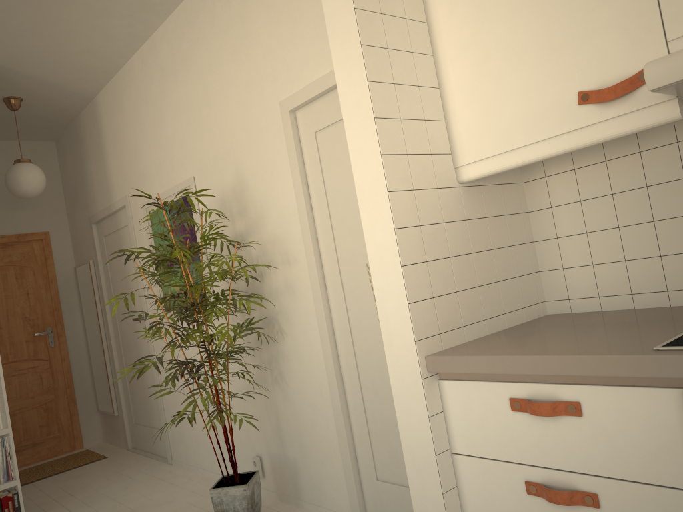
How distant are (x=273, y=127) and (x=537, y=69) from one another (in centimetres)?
168

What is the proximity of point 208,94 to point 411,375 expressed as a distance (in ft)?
7.84

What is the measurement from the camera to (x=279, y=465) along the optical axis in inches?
127

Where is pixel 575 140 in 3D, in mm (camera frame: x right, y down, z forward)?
(554, -264, 1402)

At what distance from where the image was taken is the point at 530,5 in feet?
4.75

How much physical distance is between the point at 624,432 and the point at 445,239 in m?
0.66

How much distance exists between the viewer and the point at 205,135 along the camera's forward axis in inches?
135

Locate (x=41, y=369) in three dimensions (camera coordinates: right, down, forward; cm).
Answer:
(-271, 106, 534)

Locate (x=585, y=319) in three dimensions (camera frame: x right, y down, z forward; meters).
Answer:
(0.68, 0.19, 1.64)

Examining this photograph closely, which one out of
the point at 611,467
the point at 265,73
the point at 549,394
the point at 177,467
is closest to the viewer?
the point at 611,467

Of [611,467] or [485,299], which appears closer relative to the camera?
[611,467]

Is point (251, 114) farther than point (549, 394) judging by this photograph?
Yes

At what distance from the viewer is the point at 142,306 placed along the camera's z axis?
175 inches

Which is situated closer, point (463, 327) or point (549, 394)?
point (549, 394)

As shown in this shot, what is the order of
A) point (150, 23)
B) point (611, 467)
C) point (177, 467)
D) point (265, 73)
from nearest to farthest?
point (611, 467)
point (265, 73)
point (150, 23)
point (177, 467)

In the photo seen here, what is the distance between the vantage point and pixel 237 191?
3234mm

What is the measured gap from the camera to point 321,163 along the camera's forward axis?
271cm

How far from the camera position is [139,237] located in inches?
171

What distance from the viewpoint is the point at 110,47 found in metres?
3.89

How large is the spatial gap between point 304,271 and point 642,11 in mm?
1887

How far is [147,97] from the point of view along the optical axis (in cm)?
397

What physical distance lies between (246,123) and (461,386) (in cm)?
207

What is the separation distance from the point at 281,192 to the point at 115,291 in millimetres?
2676
